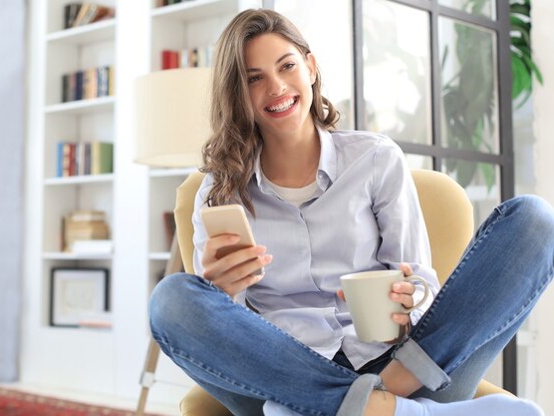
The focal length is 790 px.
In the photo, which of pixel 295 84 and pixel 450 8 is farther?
pixel 450 8

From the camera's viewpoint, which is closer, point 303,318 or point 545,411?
point 303,318

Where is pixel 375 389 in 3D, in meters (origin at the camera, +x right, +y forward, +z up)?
(0.16, 1.29, -0.30)

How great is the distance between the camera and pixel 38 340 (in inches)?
172

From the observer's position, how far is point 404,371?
4.32 feet

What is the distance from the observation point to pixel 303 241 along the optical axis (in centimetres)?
158

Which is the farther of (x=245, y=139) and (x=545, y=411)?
(x=545, y=411)

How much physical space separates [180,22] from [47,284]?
5.34ft

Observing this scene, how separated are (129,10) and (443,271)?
2755 millimetres

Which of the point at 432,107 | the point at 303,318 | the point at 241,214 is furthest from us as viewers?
the point at 432,107

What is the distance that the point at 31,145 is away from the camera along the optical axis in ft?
14.7

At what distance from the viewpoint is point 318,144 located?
1734 millimetres

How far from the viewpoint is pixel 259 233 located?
161cm

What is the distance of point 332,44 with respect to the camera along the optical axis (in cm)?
226

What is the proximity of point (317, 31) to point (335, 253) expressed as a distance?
2.94 feet

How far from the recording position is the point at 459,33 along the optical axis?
2.67m

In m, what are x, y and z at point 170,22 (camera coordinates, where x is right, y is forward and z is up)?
(-0.53, 3.95, 0.93)

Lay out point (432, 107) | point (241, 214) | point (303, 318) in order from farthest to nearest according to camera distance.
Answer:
point (432, 107)
point (303, 318)
point (241, 214)

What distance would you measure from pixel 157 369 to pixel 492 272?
104 inches

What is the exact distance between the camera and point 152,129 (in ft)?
8.65

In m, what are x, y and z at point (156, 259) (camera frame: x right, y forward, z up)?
(-0.59, 3.86, -0.25)

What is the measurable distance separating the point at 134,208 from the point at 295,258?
2.43m

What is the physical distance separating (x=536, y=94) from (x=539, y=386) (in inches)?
42.6
